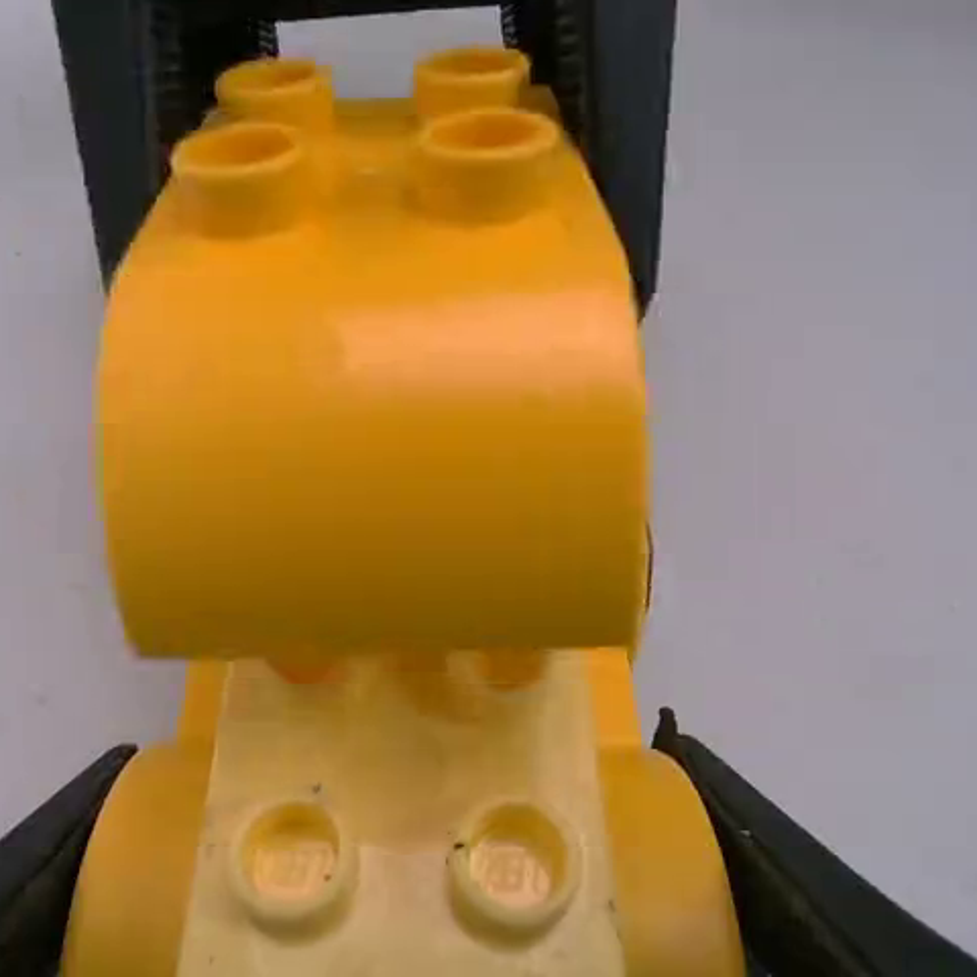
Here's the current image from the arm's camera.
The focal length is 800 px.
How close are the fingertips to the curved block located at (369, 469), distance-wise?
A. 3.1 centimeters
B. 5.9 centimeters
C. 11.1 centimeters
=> B
